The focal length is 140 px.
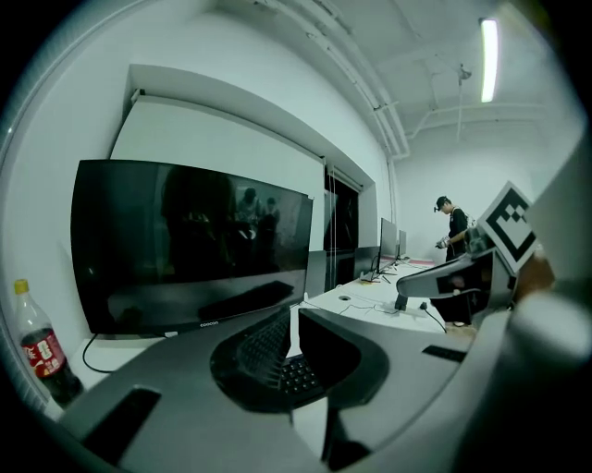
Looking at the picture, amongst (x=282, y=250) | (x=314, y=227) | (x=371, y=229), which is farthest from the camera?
(x=371, y=229)

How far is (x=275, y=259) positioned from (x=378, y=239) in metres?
1.559

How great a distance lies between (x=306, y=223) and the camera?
0.447 metres

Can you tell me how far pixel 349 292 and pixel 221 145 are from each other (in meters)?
1.066

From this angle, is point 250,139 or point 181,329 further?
point 250,139

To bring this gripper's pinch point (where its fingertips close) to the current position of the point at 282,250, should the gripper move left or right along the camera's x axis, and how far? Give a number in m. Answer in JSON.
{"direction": "left", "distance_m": 0.046}

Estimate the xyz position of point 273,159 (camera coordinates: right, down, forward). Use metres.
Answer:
(-0.136, -0.474, 0.773)

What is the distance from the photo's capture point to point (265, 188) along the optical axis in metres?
0.349

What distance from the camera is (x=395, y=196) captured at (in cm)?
224.3

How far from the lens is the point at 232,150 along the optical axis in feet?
2.009

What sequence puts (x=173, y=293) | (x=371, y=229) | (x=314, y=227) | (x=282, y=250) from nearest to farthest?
(x=173, y=293) < (x=282, y=250) < (x=314, y=227) < (x=371, y=229)

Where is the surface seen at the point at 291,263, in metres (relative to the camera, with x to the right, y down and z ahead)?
(-0.012, 0.081, 0.424)

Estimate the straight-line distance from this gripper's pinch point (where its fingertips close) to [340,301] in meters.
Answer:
0.647

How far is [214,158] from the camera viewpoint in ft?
1.828

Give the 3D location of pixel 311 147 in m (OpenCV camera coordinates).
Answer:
(0.119, -0.699, 0.964)

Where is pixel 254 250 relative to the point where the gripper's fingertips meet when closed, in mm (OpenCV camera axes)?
(-112, -20, 235)

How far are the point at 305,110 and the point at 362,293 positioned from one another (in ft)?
4.038

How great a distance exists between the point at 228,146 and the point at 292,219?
22.09 inches

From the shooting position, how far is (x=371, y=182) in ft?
5.054

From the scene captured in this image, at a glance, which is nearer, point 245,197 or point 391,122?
point 245,197

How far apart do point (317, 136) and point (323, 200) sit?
19.04 inches

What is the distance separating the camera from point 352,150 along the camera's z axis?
1161 millimetres

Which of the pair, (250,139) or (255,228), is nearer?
(255,228)

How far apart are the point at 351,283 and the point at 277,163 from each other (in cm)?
94.2

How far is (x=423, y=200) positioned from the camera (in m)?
1.988

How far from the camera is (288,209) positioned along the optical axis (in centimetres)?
39.8

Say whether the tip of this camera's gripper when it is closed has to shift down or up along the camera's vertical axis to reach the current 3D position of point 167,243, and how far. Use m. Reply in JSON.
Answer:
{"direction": "up", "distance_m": 0.042}
